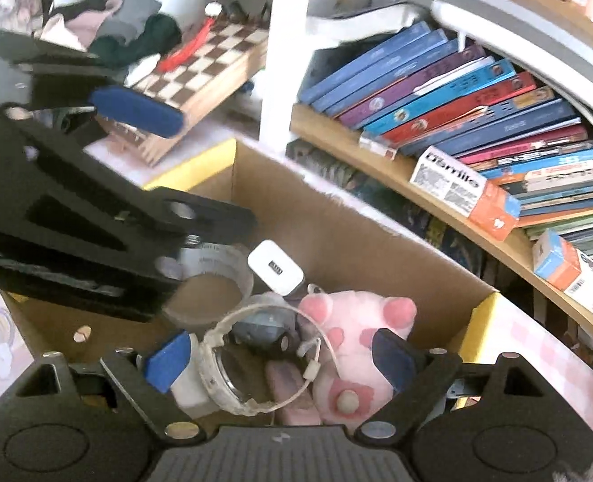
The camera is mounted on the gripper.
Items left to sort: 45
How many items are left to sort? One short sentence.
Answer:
There are 45 items left to sort.
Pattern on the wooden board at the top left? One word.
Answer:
Checkered
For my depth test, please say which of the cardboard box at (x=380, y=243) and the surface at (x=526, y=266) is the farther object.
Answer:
The surface at (x=526, y=266).
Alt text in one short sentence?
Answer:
A black gripper reaches over an open box of assorted items beside a shelf of books.
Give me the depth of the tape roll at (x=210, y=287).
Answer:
0.296 meters.
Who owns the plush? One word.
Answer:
Unknown
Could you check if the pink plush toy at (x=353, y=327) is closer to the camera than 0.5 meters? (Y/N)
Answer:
Y.
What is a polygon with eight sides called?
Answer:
An octagon
